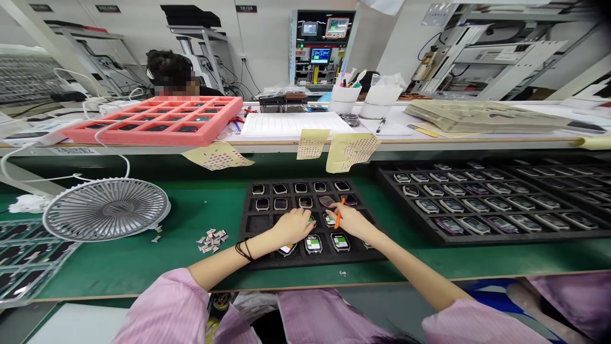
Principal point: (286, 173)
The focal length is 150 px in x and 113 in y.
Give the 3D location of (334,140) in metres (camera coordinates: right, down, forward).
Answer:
(0.118, -0.107, 0.373)

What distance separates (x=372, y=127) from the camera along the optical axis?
43.6 cm

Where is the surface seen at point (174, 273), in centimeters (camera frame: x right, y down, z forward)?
(-18.7, 22.1, 25.3)

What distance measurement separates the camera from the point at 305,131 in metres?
0.341

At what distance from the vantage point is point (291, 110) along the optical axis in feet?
2.041

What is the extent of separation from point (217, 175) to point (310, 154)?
45.3 centimetres

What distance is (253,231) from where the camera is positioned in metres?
0.388

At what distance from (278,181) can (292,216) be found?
0.690ft

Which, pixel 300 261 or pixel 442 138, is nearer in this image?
pixel 300 261

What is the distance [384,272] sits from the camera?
32.7 cm

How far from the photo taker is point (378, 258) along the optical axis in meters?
0.328

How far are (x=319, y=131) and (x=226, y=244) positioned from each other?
1.410 ft

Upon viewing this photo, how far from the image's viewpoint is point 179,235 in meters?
0.403

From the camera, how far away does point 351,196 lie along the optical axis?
1.573ft

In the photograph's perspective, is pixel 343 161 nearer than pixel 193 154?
No

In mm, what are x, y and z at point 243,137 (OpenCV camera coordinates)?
(-105, -114, 372)

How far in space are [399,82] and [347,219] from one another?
0.487 metres

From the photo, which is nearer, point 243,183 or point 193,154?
point 193,154

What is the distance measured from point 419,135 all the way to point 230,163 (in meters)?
0.520

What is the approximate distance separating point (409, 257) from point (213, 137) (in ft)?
1.699

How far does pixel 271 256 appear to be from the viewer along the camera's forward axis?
334 millimetres
